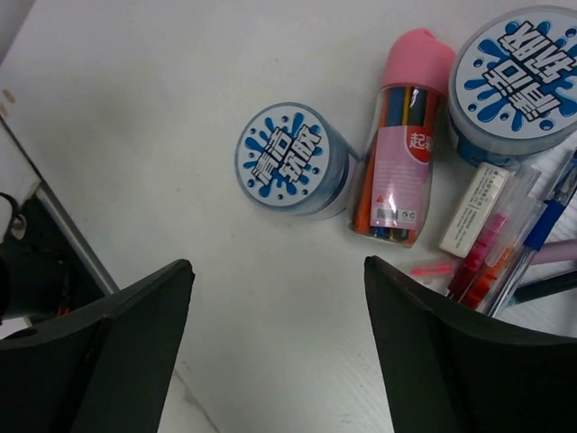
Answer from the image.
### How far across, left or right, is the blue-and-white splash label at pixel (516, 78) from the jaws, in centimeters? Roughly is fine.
Right 11 centimeters.

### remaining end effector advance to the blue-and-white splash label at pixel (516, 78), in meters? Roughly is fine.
Approx. 0.07 meters.

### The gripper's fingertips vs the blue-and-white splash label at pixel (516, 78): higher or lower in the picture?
Lower.

